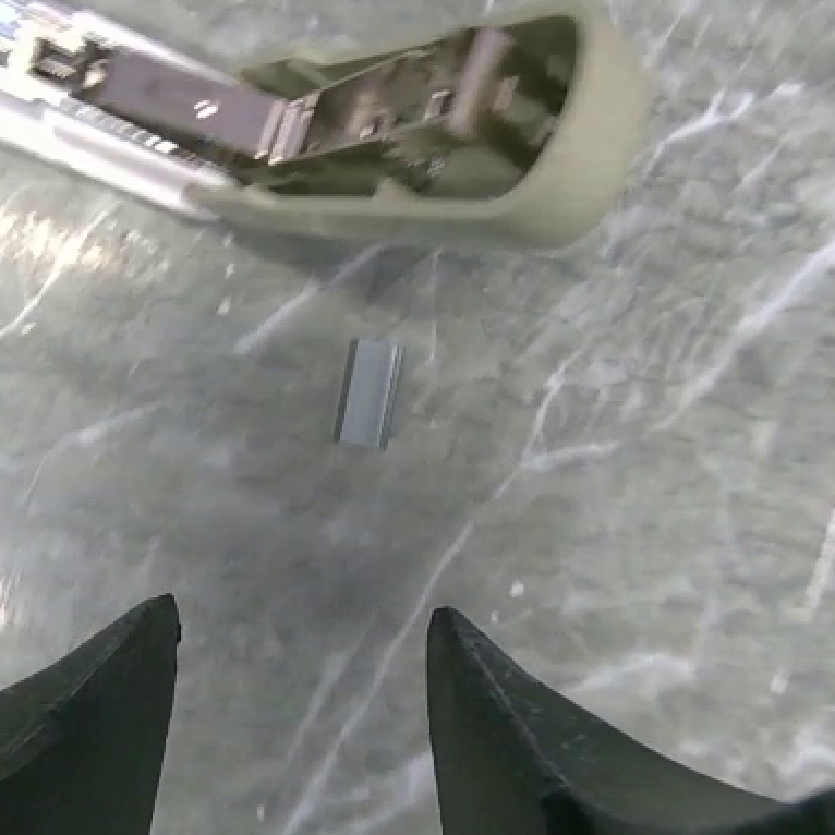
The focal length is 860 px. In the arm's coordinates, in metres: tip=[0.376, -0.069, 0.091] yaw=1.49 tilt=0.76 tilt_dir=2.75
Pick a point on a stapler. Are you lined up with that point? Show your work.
Stapler: pixel (485, 134)
Spot straight below the gripper: (233, 544)
Error right in the image ≈ 0.016 m
Error up in the image ≈ 0.074 m
Image right, in the arm's axes = (cos(yaw), sin(yaw)) = (cos(1.49), sin(1.49)) = (0.081, 0.997)
Image up, in the arm's axes = (-sin(yaw), cos(yaw)) = (-0.997, 0.081)
Move = error right × image right + error up × image up = 0.016 × (0.081, 0.997) + 0.074 × (-0.997, 0.081) = (-0.072, 0.022) m
Goal = tip + move = (0.376, -0.069) + (-0.072, 0.022) = (0.304, -0.047) m
Length of the move = √((-0.072)² + 0.022²) = 0.075 m
Lined up (within 0.02 m)? 0.075 ≥ 0.02, so no
